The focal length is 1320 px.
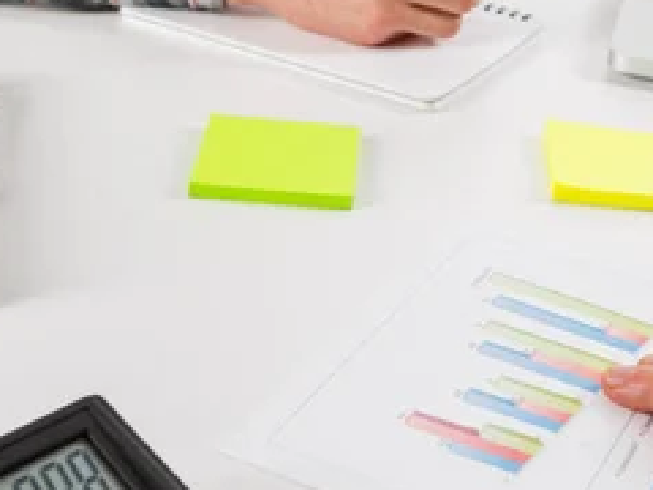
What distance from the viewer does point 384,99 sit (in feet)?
2.96

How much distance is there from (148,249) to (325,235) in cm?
10

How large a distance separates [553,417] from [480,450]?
0.05 m

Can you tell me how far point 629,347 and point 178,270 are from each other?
0.80ft

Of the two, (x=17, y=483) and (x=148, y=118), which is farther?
(x=148, y=118)

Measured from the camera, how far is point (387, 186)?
0.81 metres

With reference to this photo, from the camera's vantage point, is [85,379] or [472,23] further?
[472,23]

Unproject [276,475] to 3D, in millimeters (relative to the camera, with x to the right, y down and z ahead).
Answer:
(-22, 101, 580)

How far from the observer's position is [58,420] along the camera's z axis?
53 centimetres

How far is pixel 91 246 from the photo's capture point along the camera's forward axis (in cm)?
74

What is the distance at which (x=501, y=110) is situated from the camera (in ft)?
2.95

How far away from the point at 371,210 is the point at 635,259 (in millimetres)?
157

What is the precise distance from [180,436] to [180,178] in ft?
0.79

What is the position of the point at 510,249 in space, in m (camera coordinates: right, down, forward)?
(0.11, 0.00, 0.75)

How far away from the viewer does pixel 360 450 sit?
23.4 inches

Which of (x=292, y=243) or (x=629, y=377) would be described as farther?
(x=292, y=243)

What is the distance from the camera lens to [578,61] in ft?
3.20

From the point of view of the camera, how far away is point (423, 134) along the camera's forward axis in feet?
2.84

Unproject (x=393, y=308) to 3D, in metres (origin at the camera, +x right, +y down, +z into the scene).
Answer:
(0.04, 0.03, 0.69)

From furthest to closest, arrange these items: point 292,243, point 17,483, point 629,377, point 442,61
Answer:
point 442,61, point 292,243, point 629,377, point 17,483

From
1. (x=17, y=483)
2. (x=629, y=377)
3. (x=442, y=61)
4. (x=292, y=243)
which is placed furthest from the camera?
(x=442, y=61)

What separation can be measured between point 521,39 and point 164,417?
491 millimetres

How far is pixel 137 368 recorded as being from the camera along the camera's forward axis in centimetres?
64
